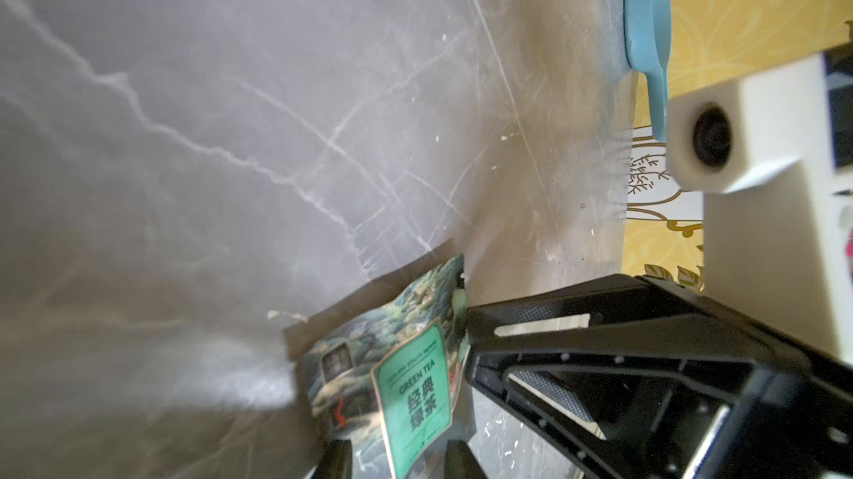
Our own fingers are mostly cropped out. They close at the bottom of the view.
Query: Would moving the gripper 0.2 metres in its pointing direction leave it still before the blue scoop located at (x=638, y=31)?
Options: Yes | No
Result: Yes
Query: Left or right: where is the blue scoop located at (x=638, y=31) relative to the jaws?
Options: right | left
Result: right
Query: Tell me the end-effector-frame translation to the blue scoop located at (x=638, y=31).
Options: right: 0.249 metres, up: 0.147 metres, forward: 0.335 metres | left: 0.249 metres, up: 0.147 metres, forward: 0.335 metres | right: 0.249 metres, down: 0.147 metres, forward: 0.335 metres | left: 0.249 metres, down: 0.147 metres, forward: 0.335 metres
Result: right: 0.249 metres, up: 0.147 metres, forward: 0.335 metres
